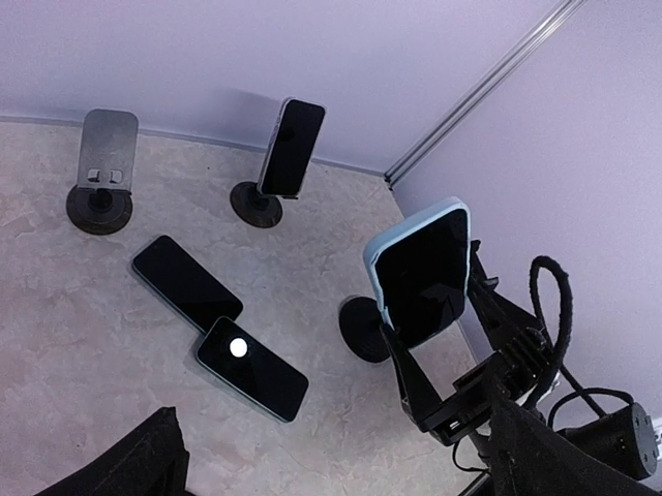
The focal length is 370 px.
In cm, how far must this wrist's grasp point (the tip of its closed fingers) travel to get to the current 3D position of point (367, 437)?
43.1

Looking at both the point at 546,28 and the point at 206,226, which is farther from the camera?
the point at 546,28

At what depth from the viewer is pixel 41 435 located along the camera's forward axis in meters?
0.24

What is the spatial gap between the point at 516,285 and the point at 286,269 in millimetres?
508

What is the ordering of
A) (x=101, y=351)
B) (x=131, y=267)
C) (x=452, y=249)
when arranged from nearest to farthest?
1. (x=452, y=249)
2. (x=101, y=351)
3. (x=131, y=267)

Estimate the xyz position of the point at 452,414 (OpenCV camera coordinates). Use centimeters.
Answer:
(8.2, 11.4, 22.3)

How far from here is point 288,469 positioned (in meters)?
0.38

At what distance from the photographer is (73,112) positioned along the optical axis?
454 mm

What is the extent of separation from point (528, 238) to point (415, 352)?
0.36m

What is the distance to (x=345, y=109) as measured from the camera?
702 millimetres

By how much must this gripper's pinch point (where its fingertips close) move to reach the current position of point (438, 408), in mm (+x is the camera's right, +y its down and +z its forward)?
(71, 58, 131)

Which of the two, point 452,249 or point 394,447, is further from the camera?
point 394,447

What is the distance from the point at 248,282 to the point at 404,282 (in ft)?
1.00

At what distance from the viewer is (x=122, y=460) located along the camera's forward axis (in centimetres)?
6.3

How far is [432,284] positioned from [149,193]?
1.359 ft

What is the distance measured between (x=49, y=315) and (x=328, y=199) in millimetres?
540

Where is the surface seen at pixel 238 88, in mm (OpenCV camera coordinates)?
(-159, -272, 565)

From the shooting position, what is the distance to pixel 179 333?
398 millimetres

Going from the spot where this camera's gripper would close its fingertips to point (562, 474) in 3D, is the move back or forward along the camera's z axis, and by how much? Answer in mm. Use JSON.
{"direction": "back", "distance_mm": 38}

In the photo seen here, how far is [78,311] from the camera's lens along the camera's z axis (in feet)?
1.09

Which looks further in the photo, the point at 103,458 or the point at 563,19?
the point at 563,19

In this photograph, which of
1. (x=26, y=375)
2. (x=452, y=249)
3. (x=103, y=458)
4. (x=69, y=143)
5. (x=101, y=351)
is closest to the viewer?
(x=103, y=458)

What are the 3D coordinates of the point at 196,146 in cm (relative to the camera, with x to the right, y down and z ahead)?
(-23.5, -17.7, 58.6)

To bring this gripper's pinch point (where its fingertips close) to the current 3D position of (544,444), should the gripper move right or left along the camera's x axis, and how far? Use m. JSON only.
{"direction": "right", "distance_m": 0.047}

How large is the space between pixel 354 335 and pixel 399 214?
404 mm

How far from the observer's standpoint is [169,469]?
0.08 metres

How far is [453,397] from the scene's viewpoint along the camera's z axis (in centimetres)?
23.1
